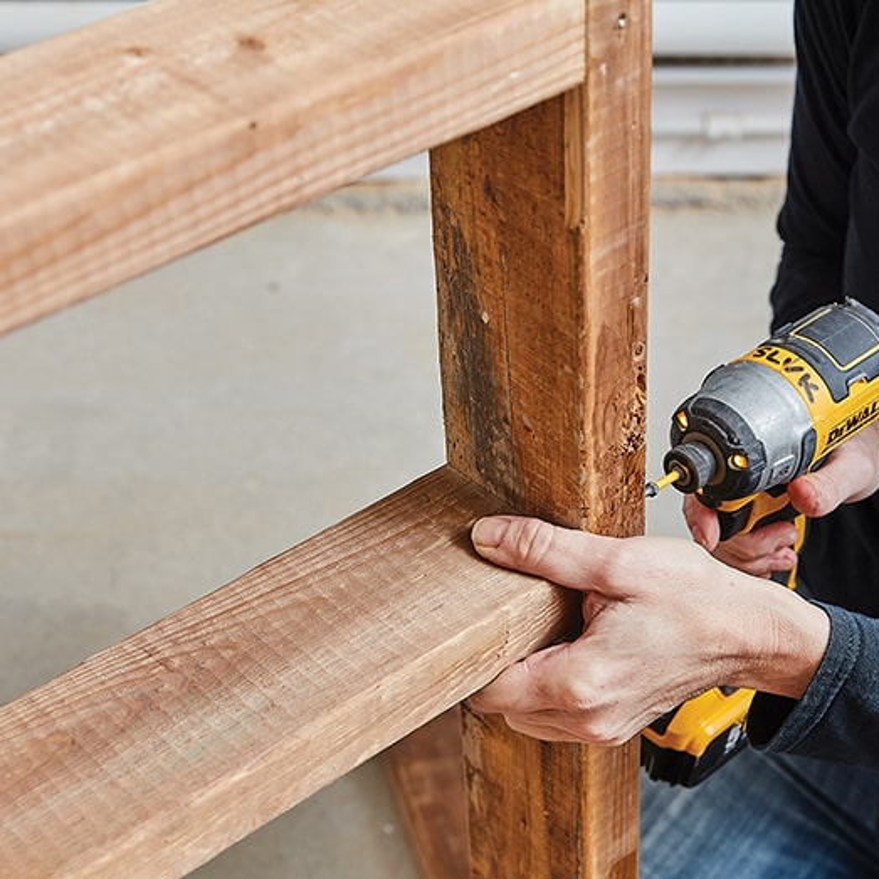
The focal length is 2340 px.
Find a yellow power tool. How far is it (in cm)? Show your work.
Position in the image: (757, 471)
Edge pixels: (659, 777), (834, 303)
Size in pixels = sqrt((834 - 659)^2 + (777 - 303)^2) = 505 px
Real size: about 22.0 cm
Distance from the camera = focal length * real size / size in pixels = 2340 * 22.0 / 505 = 101.9 cm
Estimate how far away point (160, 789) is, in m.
0.830
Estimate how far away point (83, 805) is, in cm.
82.6
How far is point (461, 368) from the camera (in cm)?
93.2
